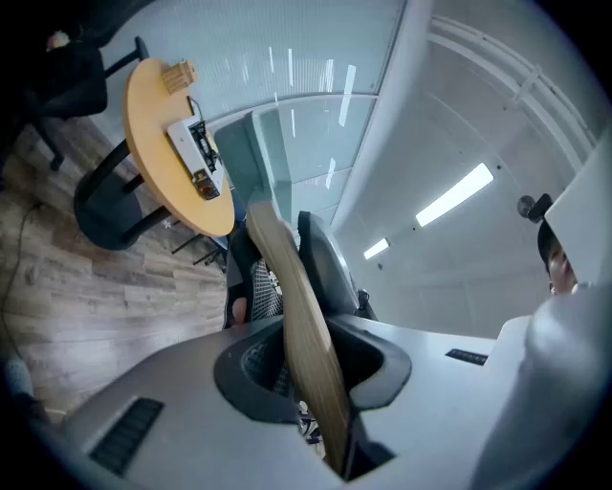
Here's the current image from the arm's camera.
Query: Could you work out the distance between the handle at <309, 335> and point <414, 223> (meters)?
Result: 3.37m
Query: If you stretched a string from point <318, 186> straight to point <352, 166>, how long would it be (meters)?
Result: 0.60m
Query: Is point <183, 275> or the handle at <309, 335> the nearer one?
Result: the handle at <309, 335>
